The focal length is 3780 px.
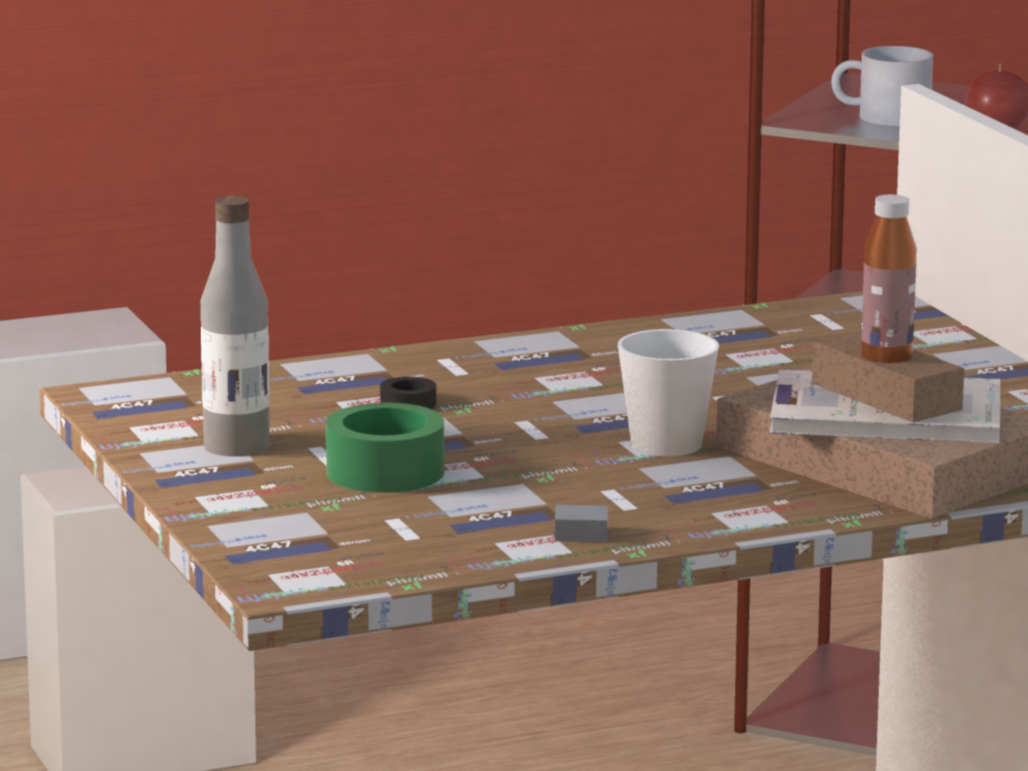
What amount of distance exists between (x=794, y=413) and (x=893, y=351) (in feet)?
0.341

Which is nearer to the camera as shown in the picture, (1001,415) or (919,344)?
(1001,415)

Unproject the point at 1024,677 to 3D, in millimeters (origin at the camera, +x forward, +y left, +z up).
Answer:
(3759, -507, -290)

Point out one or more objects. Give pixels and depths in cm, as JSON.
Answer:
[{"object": "bottle", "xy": [235, 341], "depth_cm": 336.9}]

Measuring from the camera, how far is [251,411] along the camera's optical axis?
11.135 feet

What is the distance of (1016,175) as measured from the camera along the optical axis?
3.656 meters

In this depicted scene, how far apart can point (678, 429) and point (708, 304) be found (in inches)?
105.10

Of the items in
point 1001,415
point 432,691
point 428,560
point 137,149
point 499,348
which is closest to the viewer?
point 428,560

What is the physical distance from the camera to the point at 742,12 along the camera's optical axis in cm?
592.5

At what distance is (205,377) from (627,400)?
0.381 m

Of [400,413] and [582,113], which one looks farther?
[582,113]

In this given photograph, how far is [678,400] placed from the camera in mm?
3385

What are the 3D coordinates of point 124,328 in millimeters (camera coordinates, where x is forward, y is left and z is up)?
(5176, 533, 78)

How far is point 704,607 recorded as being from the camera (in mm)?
5373

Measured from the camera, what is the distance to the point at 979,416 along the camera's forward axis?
332.3cm

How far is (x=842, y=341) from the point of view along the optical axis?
3.399 metres

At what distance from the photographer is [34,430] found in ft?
16.695

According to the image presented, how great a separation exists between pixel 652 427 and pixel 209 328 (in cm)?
40.7
